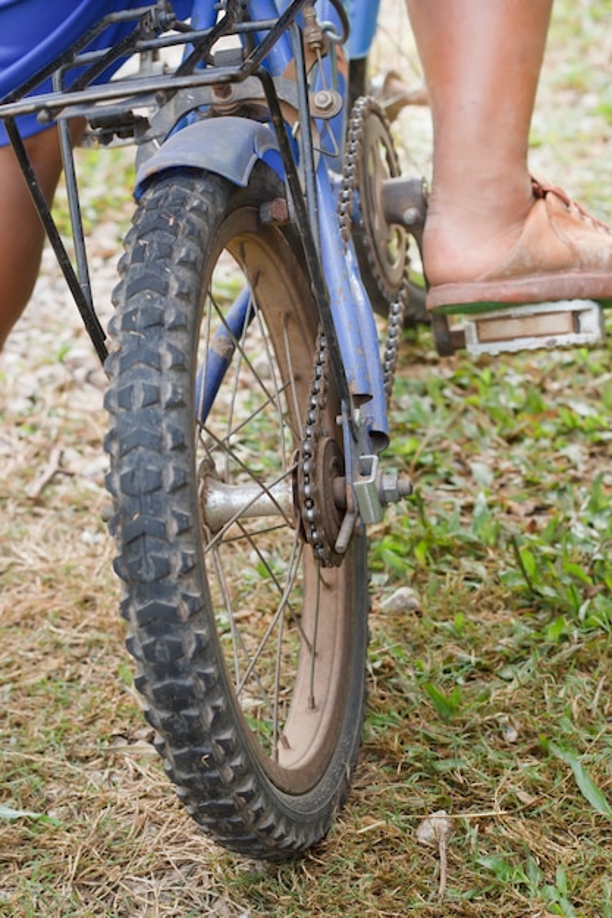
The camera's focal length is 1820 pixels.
The pedal platform at (521, 329): more than 9.1 ft from the lens or not?
=> no
Depth reading at the metal fender at (215, 150)?
=> Relative to the camera, the metal fender at (215, 150) sits at a depth of 3.3 ft.
I need to know if the spot at (355, 511) is closer than 2 ft to the camera.
=> no
How far is it from the pedal platform at (521, 329) over to the spot at (540, 430)?
=> distance from the pedal platform at (521, 329) to the spot at (540, 430) is roughly 1.3 ft
the depth at the spot at (595, 644)?
=> Along the camera's viewing axis, the spot at (595, 644) is 4.2 ft out.
How far does the spot at (540, 430) lie from the point of view of this shot?
=> In camera coordinates, the spot at (540, 430) has a depth of 5.3 ft.
Quick one: depth of the spot at (37, 546)?
=> Measured from the camera, the spot at (37, 546) is 5.0 ft away.
